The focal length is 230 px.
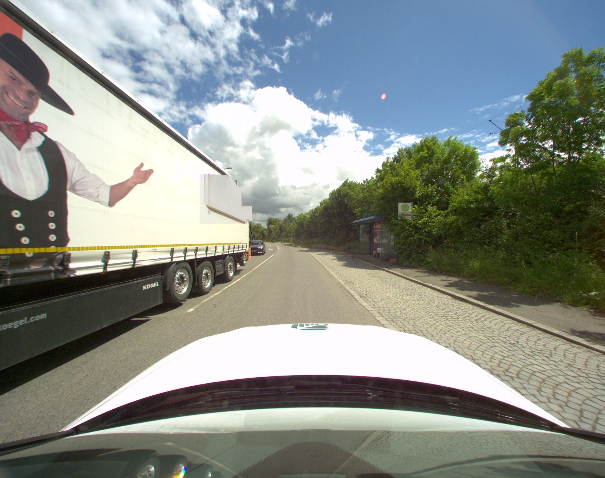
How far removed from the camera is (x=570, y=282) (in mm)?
5572

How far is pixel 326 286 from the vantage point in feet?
23.8

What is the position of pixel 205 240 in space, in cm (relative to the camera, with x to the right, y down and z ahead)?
(-286, 7, 638)

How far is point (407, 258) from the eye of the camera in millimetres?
12344

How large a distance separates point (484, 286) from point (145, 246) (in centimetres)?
893

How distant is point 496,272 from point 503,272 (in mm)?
314

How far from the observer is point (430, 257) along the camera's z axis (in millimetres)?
11001

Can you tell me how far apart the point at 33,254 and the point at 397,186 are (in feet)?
45.4

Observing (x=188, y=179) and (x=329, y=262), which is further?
(x=329, y=262)

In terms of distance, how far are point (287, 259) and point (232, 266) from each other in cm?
824

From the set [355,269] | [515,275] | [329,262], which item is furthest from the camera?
[329,262]

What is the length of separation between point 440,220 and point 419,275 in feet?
10.7

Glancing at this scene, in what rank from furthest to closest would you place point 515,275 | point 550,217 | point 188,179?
point 550,217 → point 515,275 → point 188,179

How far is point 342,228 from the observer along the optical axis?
96.1 ft

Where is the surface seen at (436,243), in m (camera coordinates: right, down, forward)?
(6.81, 0.30, 11.90)

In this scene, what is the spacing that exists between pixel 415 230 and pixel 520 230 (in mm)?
4618

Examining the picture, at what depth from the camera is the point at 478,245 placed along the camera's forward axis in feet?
29.6

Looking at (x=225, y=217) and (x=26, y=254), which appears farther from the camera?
(x=225, y=217)

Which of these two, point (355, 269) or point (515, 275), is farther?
point (355, 269)

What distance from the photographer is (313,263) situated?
13.8 meters

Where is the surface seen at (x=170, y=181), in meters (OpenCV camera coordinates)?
(-2.91, -1.19, 4.84)

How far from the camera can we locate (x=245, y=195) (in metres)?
10.4

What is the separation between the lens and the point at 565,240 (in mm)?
6840
